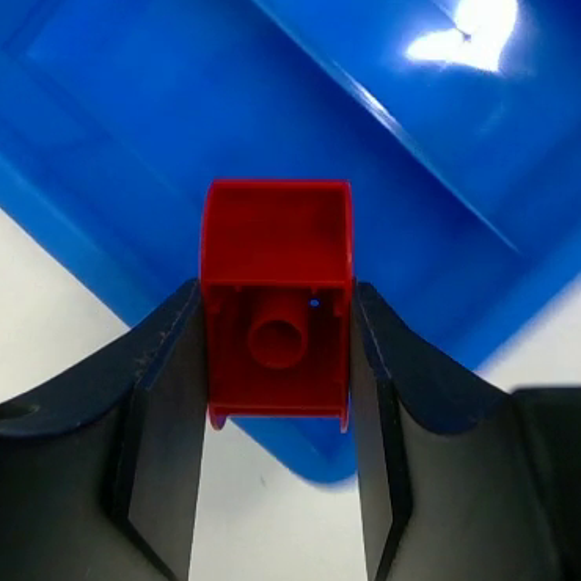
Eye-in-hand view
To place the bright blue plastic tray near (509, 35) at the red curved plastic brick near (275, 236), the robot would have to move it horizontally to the left in the image.
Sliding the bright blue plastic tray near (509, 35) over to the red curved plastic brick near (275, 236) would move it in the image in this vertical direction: down.
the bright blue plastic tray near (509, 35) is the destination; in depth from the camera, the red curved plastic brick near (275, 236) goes farther
